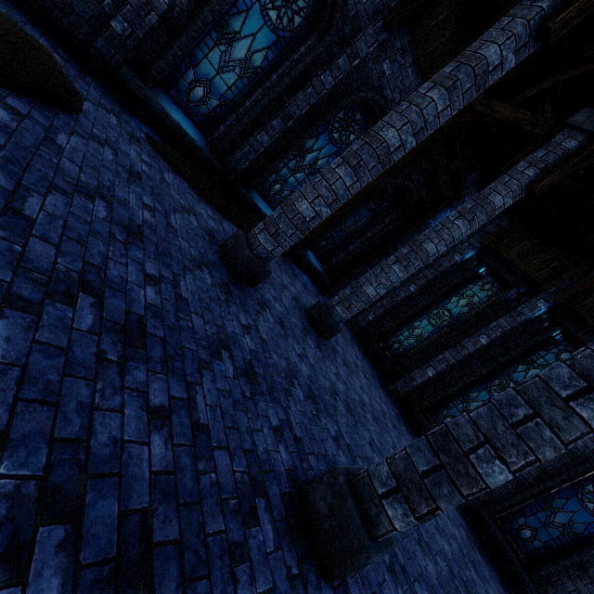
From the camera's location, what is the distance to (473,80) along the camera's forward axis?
420 centimetres

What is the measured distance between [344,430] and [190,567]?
3551 mm

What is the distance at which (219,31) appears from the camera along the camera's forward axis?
599 centimetres

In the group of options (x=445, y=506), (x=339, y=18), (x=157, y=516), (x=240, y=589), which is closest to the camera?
(x=157, y=516)

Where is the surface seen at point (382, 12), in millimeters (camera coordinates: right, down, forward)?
(1838, -6091, 6359)

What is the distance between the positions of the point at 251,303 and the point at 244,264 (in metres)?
0.68

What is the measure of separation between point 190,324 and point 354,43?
719 cm

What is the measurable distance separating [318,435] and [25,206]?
391 cm

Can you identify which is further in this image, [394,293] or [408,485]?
[394,293]

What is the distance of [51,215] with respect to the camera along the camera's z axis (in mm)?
2488

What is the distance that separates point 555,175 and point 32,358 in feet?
27.7

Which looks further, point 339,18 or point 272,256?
point 339,18

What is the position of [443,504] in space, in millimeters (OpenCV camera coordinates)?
(1146, 1626, 2328)

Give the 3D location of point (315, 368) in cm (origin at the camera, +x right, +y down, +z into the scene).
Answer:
(34, 134, 560)

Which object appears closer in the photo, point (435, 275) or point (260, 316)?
point (260, 316)

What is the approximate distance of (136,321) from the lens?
254cm

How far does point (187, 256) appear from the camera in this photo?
409cm

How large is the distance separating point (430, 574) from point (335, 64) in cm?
954

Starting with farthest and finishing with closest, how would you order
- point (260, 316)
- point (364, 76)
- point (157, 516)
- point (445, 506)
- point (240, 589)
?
point (364, 76), point (260, 316), point (445, 506), point (240, 589), point (157, 516)

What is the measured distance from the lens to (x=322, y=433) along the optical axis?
4.13 meters

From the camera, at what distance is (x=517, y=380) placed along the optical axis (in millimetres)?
9047

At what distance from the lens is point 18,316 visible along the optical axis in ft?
5.79

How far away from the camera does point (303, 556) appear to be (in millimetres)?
2438
